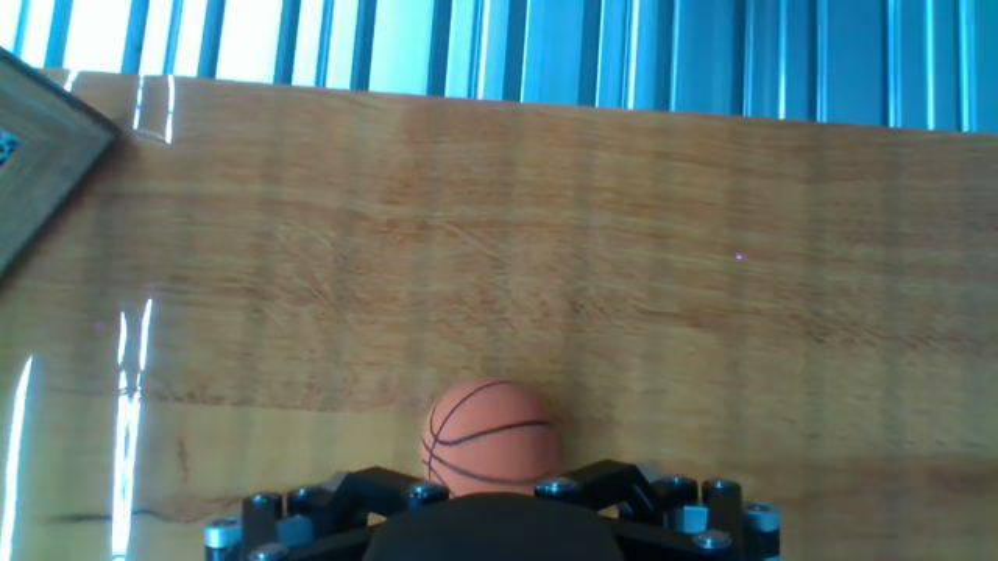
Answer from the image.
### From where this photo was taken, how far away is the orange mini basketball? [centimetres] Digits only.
29.0

